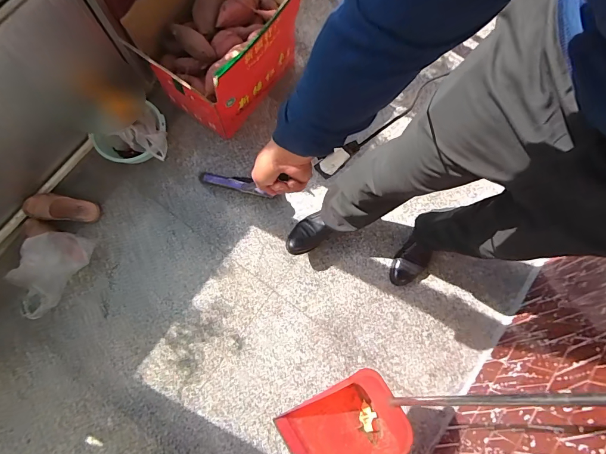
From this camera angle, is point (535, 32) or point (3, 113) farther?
point (3, 113)

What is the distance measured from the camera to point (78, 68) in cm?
112.0

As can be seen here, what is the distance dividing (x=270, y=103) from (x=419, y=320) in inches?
39.20

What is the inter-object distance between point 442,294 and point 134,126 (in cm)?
122.0

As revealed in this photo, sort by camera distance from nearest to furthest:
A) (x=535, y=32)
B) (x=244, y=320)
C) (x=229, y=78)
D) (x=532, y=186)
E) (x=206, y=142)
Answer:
(x=535, y=32), (x=532, y=186), (x=229, y=78), (x=244, y=320), (x=206, y=142)

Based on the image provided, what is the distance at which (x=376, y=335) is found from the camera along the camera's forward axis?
1188 mm

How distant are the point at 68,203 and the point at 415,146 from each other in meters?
1.18

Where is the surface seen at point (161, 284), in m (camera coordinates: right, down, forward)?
(-0.501, 0.204, 1.214)

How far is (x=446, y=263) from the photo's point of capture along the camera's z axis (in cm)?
127.7

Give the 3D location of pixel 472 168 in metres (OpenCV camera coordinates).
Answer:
(0.294, -0.102, 0.611)

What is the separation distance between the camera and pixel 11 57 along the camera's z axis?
3.232ft

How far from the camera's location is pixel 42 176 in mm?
1271

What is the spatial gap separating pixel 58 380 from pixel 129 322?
285 mm

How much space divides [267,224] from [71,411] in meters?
0.89

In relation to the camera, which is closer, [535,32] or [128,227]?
[535,32]

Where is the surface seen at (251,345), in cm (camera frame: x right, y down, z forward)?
(-17.4, 40.4, 116.8)

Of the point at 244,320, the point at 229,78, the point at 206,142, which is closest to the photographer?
the point at 229,78

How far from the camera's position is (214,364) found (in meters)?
1.15

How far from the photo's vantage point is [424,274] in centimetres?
122.8

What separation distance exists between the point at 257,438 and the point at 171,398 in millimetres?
312

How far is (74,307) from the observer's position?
1178mm

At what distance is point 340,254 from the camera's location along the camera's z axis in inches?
49.21

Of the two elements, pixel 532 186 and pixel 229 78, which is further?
pixel 229 78
